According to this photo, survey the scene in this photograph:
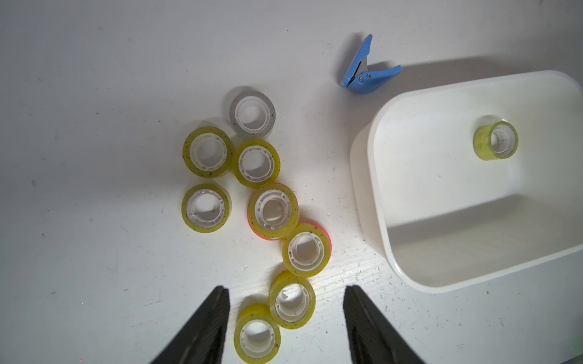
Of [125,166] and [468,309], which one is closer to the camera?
[125,166]

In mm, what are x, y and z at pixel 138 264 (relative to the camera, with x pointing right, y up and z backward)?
(-151, -81, -205)

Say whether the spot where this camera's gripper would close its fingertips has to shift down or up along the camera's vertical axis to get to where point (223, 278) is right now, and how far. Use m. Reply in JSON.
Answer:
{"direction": "down", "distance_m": 0.048}

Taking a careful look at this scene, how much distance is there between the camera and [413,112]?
0.813 ft

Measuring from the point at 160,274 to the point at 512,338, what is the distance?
42.4 cm

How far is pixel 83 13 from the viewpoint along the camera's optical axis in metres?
0.207

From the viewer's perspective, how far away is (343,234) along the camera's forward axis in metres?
0.233

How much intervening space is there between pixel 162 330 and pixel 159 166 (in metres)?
0.156

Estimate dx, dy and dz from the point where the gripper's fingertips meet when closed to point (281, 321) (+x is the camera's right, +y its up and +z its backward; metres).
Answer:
(-0.007, -0.084, -0.109)

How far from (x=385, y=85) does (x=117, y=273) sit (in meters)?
0.347

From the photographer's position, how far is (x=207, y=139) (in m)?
0.218

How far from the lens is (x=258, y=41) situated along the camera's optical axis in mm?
229

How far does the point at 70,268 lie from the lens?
0.197 metres

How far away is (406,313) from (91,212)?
0.354m

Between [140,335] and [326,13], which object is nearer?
[140,335]

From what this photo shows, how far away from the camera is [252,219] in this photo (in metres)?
0.192

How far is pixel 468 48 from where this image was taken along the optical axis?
262 millimetres

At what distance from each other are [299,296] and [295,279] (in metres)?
0.031

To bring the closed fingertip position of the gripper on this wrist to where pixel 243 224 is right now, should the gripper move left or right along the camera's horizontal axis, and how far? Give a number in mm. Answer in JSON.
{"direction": "left", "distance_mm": 49}

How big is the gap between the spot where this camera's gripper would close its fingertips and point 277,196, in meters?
0.114

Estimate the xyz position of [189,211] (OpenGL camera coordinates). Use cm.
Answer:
(-9.7, -3.0, -20.0)

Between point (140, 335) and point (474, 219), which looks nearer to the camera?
point (140, 335)

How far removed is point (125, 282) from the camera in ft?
0.665

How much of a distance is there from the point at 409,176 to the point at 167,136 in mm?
275

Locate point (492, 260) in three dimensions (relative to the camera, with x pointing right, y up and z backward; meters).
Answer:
(0.198, -0.074, -0.198)
